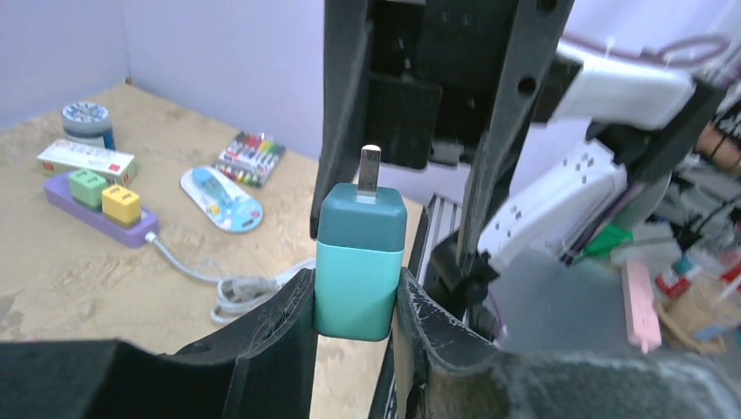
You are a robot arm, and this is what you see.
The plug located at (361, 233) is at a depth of 11.1 cm.
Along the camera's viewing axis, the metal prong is 12.0 cm out.
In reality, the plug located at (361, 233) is 2.6 cm wide.
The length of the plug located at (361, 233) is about 6.1 cm.
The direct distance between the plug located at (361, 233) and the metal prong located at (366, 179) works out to 1.9 cm.
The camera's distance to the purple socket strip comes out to 50.4 cm.
